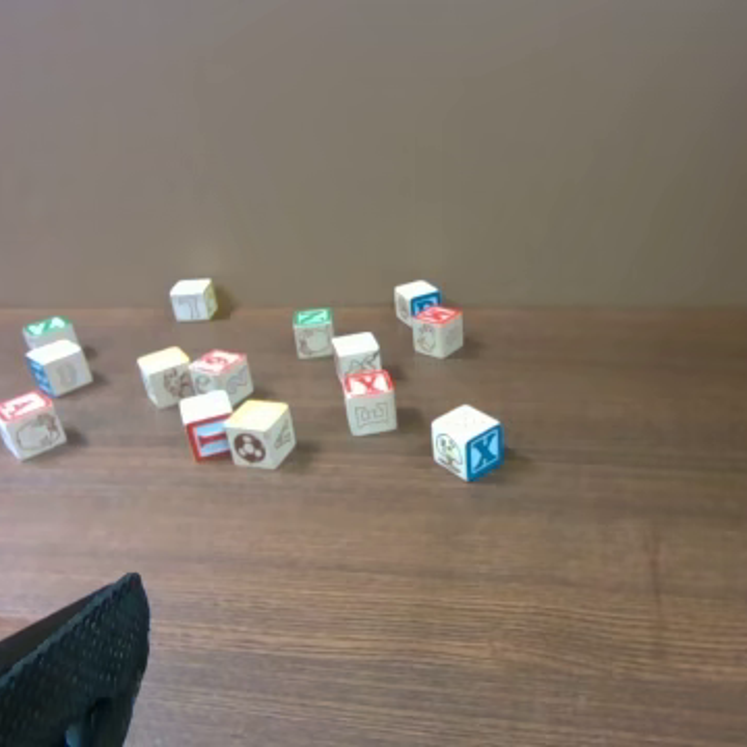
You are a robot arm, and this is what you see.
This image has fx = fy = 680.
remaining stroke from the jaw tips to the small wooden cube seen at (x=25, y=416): 0.311 metres
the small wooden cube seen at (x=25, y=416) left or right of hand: left
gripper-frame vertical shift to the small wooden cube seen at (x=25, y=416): 0.136 metres down
